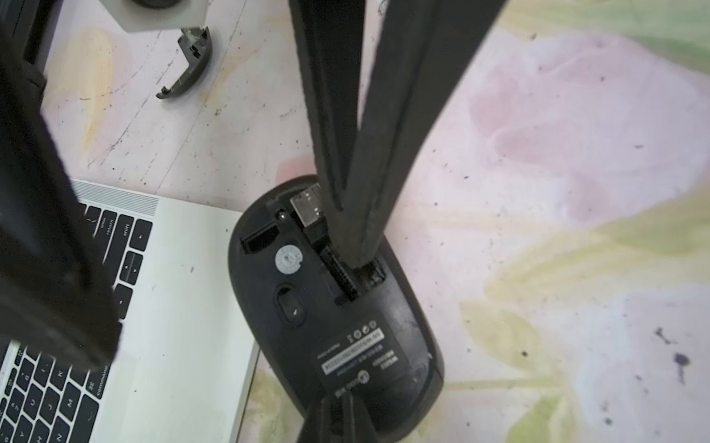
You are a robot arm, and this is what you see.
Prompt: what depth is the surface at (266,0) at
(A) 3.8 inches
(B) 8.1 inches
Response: B

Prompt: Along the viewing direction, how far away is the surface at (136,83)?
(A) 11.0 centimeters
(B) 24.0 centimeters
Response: B

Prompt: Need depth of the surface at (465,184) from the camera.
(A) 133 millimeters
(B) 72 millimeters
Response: A

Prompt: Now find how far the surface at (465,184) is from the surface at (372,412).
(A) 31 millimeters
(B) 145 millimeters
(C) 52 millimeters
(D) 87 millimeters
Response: D

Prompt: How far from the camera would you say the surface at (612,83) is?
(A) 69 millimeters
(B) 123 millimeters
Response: B

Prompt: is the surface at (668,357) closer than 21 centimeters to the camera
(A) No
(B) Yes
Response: B

